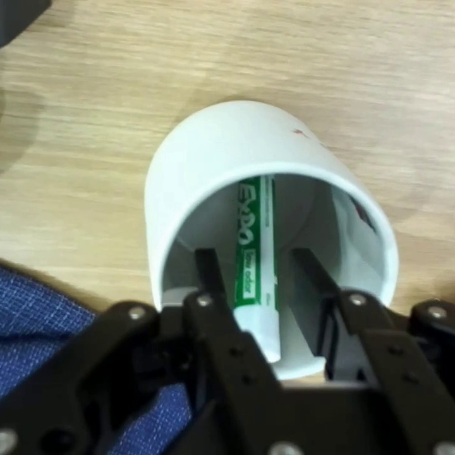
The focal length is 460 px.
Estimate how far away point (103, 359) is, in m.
0.101
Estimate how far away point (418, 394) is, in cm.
8.3
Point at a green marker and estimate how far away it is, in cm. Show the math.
Location: (254, 289)
Edge pixels: (236, 270), (274, 268)
Apparent size = √((274 - 236)² + (270 - 268)²) = 38 px
True size ≈ 1.5 cm
Distance = focal length · true size / apparent size = 460 · 1.5 / 38 = 18.2 cm
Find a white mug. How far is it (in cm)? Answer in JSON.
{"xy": [241, 139], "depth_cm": 17.3}
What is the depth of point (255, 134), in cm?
17.8
